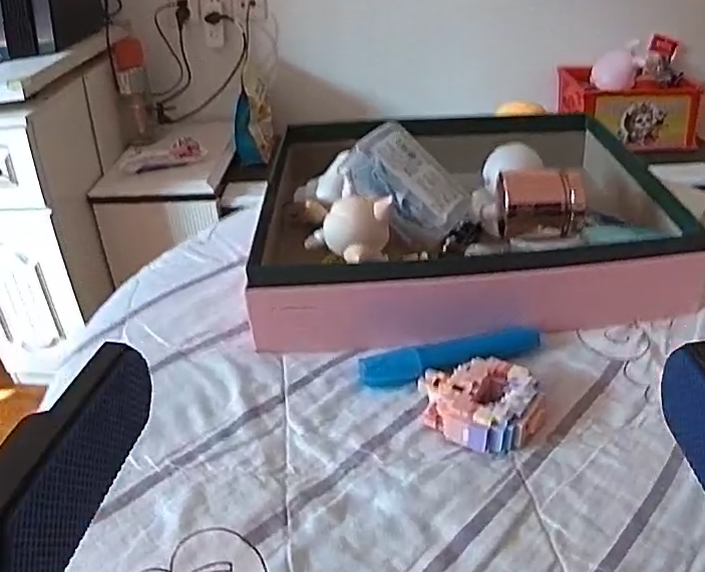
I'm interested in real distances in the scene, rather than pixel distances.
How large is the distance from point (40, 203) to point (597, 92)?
1.190 m

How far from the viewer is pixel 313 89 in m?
1.465

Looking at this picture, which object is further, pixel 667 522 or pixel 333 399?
pixel 333 399

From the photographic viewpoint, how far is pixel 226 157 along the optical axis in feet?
4.315

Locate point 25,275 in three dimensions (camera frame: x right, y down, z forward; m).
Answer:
(-0.681, 0.006, 1.167)

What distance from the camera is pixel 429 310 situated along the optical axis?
1.137 ft

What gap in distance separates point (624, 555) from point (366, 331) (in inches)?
7.42

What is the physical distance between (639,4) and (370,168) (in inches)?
51.07

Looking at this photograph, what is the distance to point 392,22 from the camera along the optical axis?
137.0cm

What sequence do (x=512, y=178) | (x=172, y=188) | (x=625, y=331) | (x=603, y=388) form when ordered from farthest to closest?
(x=172, y=188) > (x=512, y=178) > (x=625, y=331) > (x=603, y=388)

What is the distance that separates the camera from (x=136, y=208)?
1235 millimetres

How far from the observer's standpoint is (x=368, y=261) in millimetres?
336

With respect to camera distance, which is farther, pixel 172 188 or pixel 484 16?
pixel 484 16

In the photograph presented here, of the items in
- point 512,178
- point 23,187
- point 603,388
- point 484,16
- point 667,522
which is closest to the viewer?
point 667,522

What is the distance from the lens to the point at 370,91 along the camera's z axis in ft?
4.804

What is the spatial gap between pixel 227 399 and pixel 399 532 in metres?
0.122

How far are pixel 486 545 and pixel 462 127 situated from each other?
37.7cm

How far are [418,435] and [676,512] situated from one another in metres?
0.129

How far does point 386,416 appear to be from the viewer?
0.311 metres

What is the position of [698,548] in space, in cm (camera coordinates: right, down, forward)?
(14.1, 12.0, 21.8)

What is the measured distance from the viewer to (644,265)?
0.333m

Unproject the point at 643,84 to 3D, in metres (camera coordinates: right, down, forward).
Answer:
(0.686, -0.456, 1.284)

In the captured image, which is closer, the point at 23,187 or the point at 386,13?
the point at 23,187
